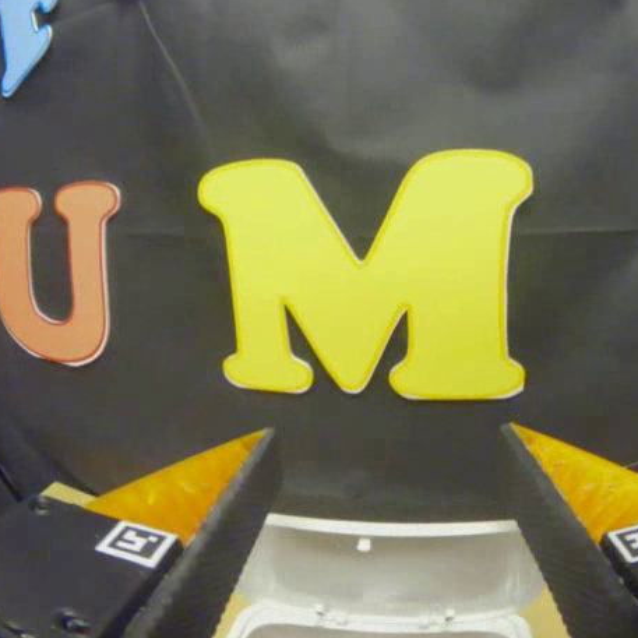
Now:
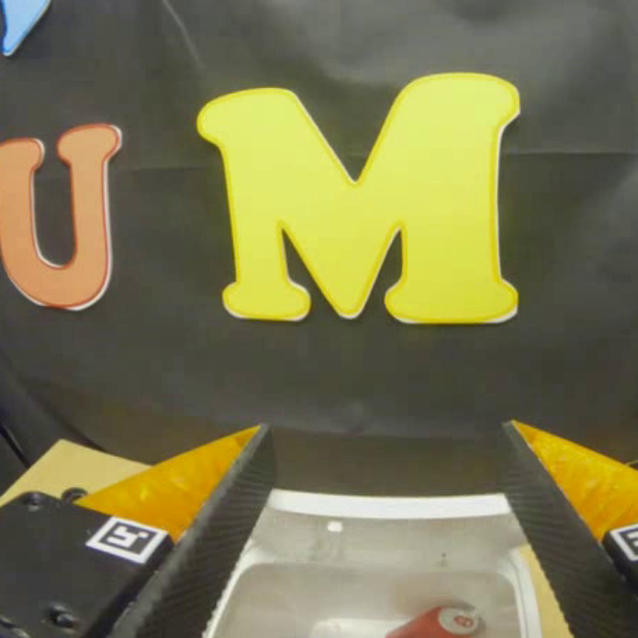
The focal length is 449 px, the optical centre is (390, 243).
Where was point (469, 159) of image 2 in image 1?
[479, 242]
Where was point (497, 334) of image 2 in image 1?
[503, 409]
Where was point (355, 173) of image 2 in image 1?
[361, 253]
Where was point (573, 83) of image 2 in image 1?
[586, 156]
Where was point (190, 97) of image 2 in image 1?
[191, 160]
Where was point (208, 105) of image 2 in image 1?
[210, 173]
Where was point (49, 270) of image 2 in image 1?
[46, 324]
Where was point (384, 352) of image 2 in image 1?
[387, 425]
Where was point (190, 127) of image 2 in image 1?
[191, 195]
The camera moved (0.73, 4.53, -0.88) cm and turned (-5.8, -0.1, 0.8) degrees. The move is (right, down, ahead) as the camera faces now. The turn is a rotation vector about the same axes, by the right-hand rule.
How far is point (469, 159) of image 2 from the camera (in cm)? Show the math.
In image 1: (479, 242)
Lens distortion: too large to triangulate
Depth ≈ 44.1 cm
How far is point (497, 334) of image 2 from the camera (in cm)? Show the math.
In image 1: (503, 409)
Lens distortion: too large to triangulate
Depth ≈ 47.5 cm
